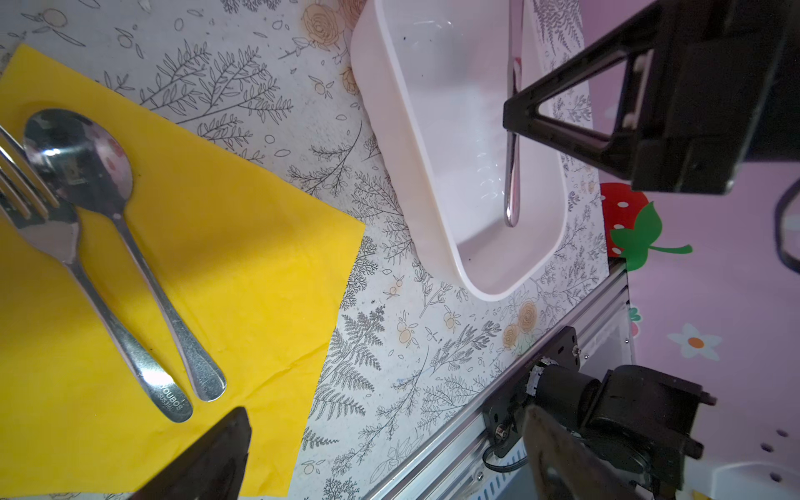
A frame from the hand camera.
If one arm comes in from the left edge of the photo and another from the right, which arm is farther from the spoon near x=81, y=163, right or left? Answer in JSON.

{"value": "right"}

Which side of the spoon near x=81, y=163 do I put my fingers on to slide it farther from the gripper, right or left, in the camera view? Answer in JSON.

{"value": "right"}

